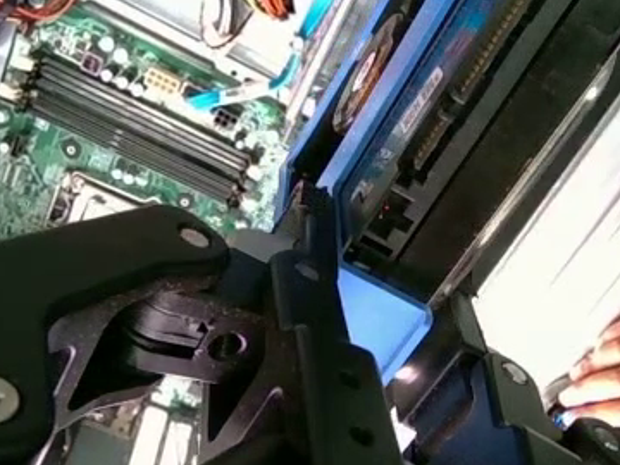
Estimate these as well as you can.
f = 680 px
What's the distance to the spot at (574, 14) from the camera position?

12.3 centimeters.

Checking: how far is the disk at (448, 80) from my camera right now?

13.1 centimeters.

Can you estimate how far the disk at (448, 80) is from the spot at (119, 450)?

41.3 centimeters.

Does the spot at (529, 11) lie farther from the camera than the spot at (93, 181)?

No.

What's the camera's distance to the spot at (279, 62)?

42.4 centimeters.

How much further from the lens than the spot at (453, 18) is the spot at (52, 7)?

25.1 centimeters.

Is the spot at (119, 450) out past 100 centimeters from the camera?

No.

Please give distance of the spot at (279, 62) from the spot at (574, 14).

31.4 centimeters.

